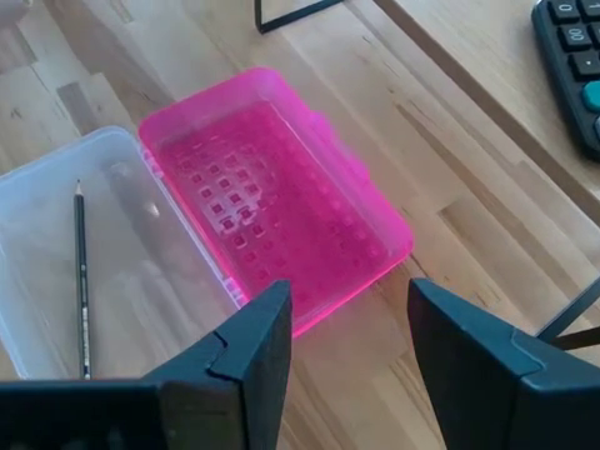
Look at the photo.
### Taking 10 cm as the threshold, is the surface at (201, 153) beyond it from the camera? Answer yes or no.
Yes

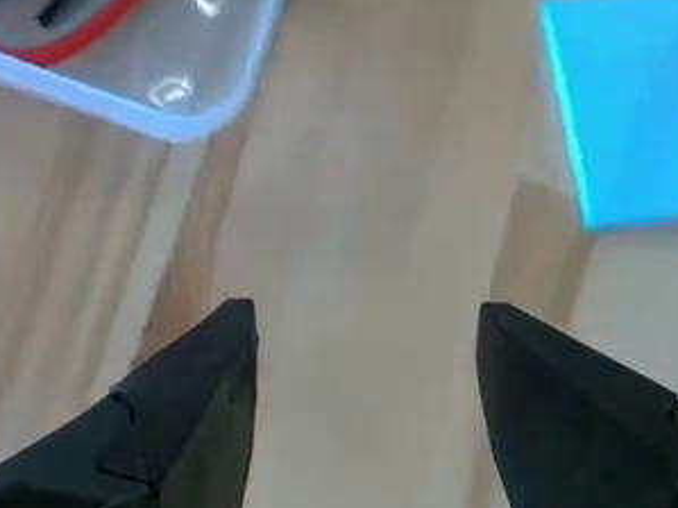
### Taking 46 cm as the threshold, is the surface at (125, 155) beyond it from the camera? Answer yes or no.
No

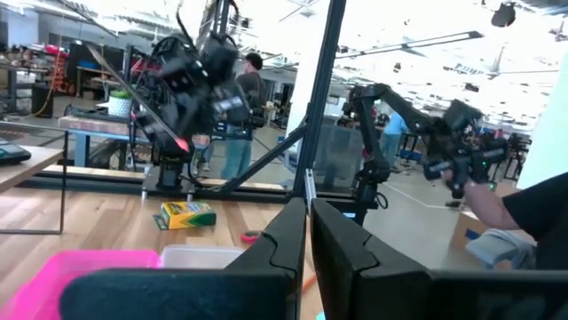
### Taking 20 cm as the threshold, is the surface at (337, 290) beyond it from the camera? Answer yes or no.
No

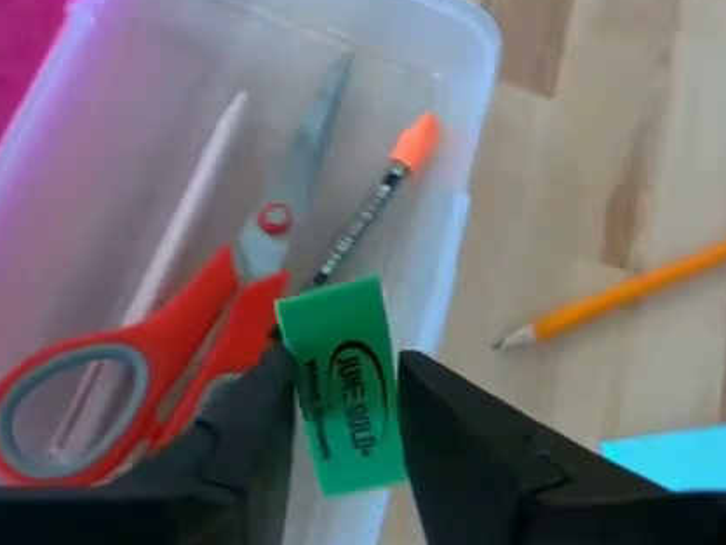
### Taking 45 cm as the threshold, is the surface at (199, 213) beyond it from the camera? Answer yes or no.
No

